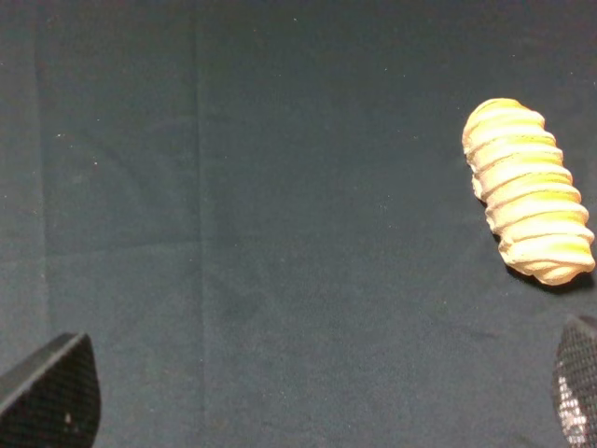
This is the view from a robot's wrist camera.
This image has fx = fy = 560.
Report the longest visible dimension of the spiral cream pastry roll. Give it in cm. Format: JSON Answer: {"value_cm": 14.1}
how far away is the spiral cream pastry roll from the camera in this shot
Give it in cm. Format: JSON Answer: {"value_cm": 36.8}
